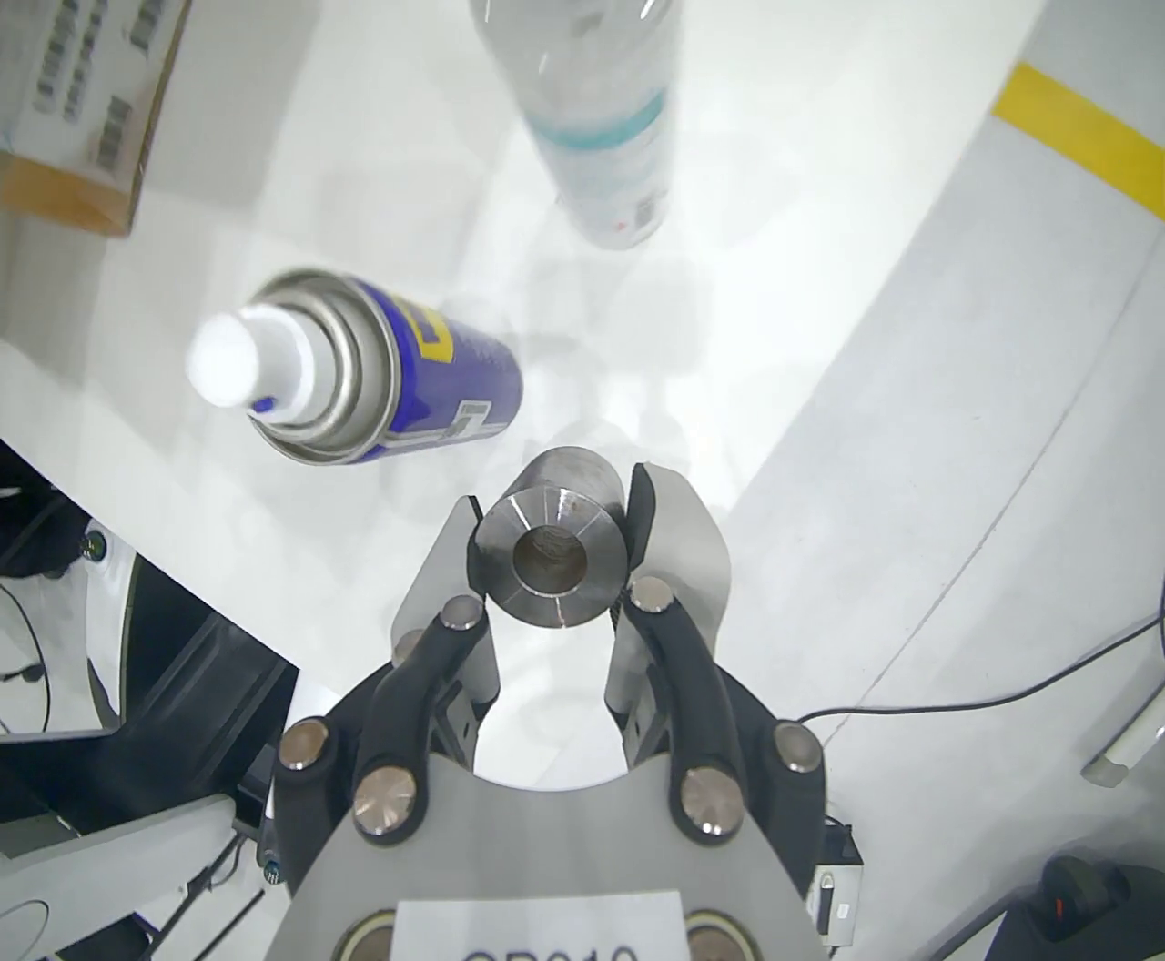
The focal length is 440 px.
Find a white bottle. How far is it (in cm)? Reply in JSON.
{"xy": [599, 126], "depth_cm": 8.7}
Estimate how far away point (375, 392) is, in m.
0.09
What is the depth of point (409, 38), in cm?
16.2
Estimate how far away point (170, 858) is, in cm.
48.2
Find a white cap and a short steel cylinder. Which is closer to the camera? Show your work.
White cap: pixel (258, 360), depth: about 7.6 cm
Short steel cylinder: pixel (551, 545), depth: about 11.0 cm
Compare the depths: 7.6 < 11.0
Closer: white cap
